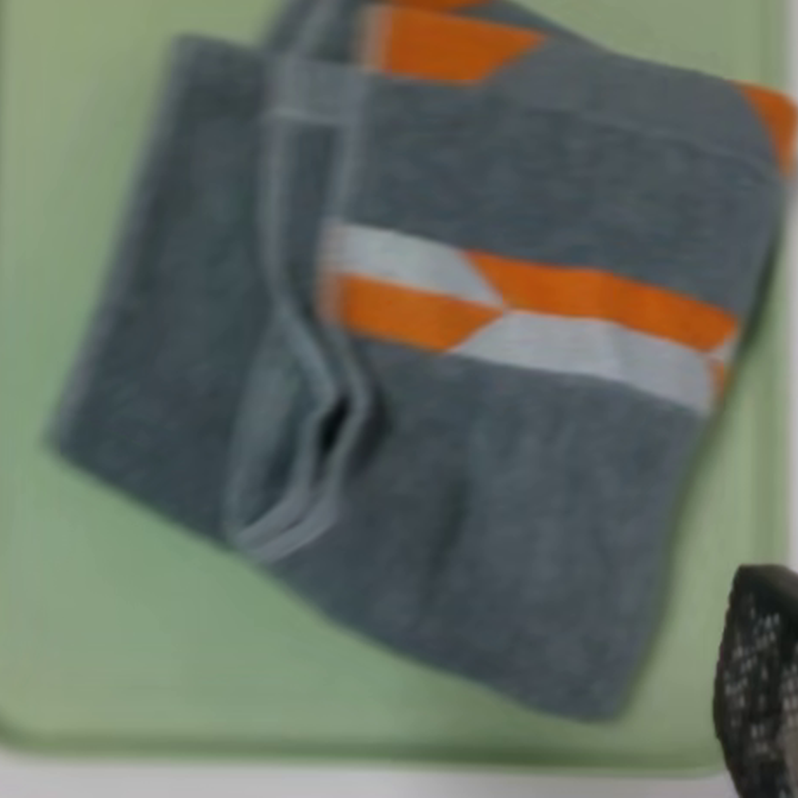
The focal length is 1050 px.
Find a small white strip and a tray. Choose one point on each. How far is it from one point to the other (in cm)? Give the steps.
Small white strip: pixel (601, 349), depth ≈ 30.3 cm
Tray: pixel (80, 646), depth ≈ 31.5 cm
Difference in the image plane ≈ 17.6 cm
Depth difference = 31.5 − 30.3 = 1.2 cm
Total distance = √(difference in the image plane² + depth difference²) = √(17.6² + 1.2²) = 17.6 cm
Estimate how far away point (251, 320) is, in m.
0.301
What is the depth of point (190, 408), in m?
0.302
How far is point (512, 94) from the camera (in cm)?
31.0
